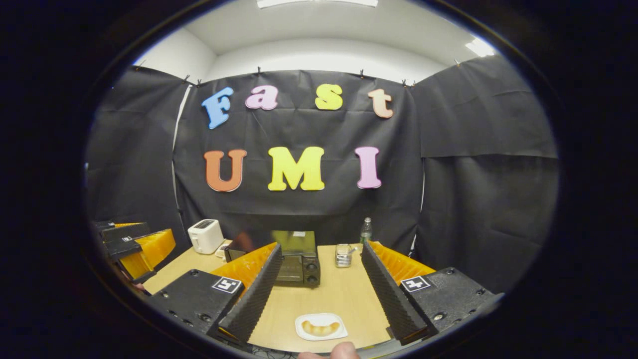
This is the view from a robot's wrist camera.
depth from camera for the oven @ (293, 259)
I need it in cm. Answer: 47.6
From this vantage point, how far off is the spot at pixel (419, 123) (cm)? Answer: 105.1
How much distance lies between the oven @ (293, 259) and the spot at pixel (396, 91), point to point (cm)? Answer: 156.5
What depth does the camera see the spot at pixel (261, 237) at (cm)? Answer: 59.7
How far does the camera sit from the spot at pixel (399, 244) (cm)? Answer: 107.1
